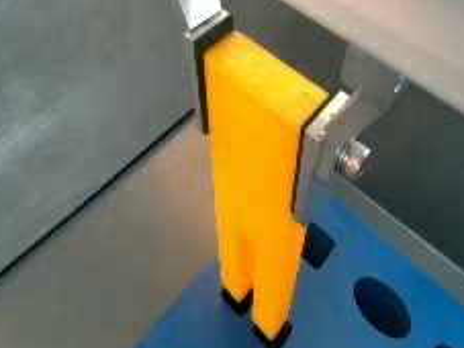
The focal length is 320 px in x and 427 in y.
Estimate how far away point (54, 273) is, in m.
0.310
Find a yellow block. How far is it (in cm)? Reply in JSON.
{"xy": [258, 187], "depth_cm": 14.4}
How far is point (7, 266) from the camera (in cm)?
31.0
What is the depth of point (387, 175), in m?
0.336
